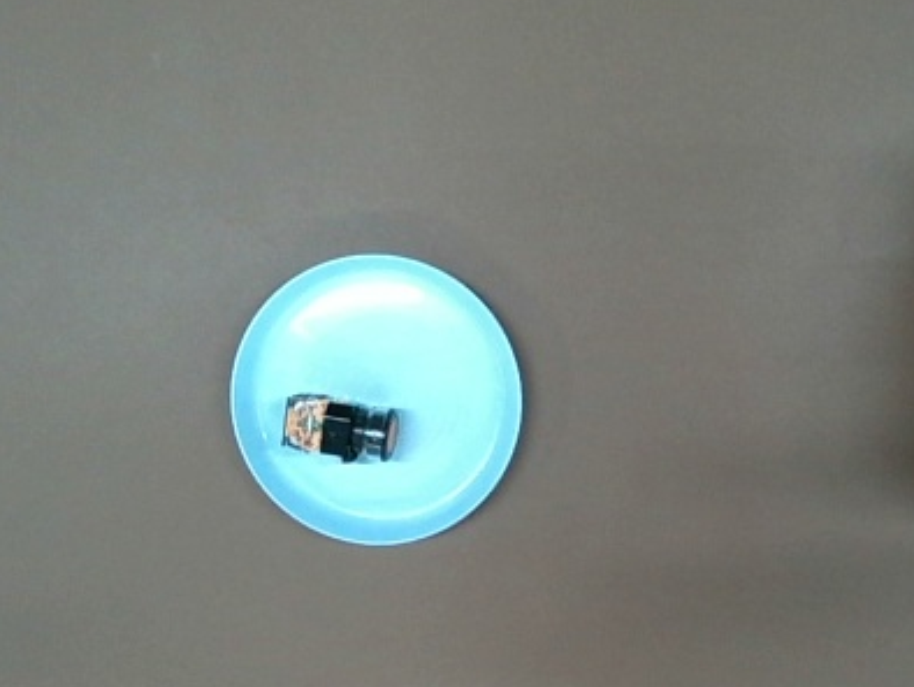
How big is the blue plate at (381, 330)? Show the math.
True size ≈ 18.6 cm
Opposite edges: (376, 256), (376, 544)
Size in pixels = 544 - 256 = 288 px
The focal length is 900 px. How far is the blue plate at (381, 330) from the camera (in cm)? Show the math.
Depth = focal length · true size / size in pixels = 900 · 18.6 / 288 = 58.1 cm
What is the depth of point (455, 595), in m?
0.61
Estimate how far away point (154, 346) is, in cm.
58.8
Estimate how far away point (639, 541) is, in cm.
61.0
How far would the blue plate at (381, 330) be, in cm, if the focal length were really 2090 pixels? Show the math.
Depth = focal length · true size / size in pixels = 2090 · 18.6 / 288 = 135.0 cm
